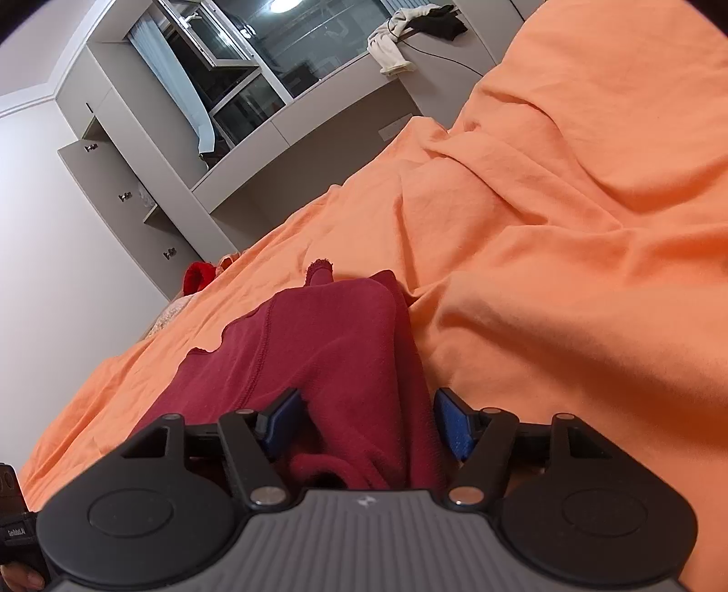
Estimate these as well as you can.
### Compare the depth of point [480, 145] and point [128, 215]. Which is farther?
point [128, 215]

### Pick the farther one: point [274, 151] or point [92, 387].
point [274, 151]

### Is point [436, 113] nearer the camera than point [359, 129] is?
yes

